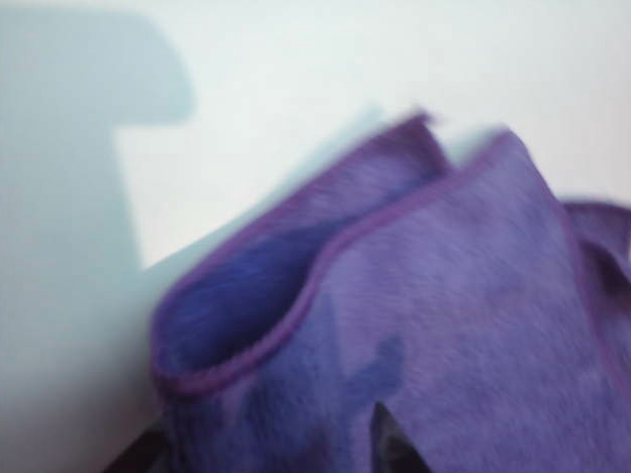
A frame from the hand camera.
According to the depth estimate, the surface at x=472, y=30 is 17 cm from the camera.
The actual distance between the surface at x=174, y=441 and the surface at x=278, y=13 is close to 12 cm.
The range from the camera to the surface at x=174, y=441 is 9 cm.
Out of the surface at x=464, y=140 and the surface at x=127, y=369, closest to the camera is the surface at x=127, y=369.
